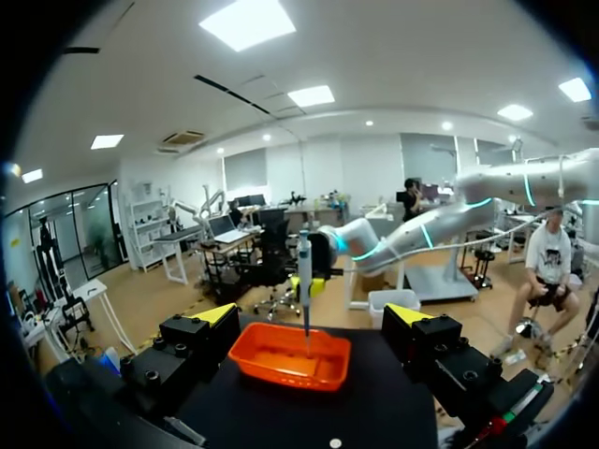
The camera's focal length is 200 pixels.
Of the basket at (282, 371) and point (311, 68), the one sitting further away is point (311, 68).
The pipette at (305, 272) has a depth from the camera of 1.1 feet.
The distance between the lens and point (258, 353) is 1.7 feet.
